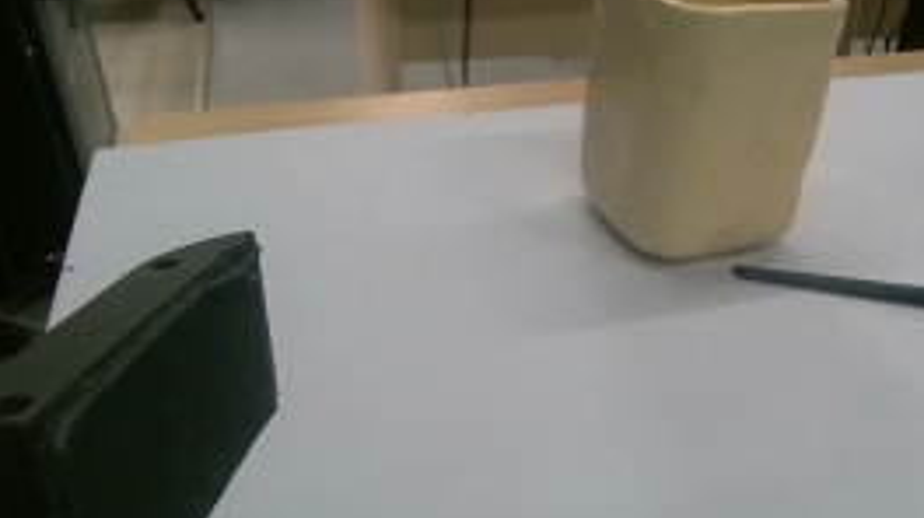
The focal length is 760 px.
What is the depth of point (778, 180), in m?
0.322
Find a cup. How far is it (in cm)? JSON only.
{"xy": [715, 33], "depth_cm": 27.4}
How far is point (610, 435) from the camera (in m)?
0.244
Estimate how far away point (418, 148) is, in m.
0.424
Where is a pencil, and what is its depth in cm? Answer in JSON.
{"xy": [904, 295], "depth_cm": 31.8}
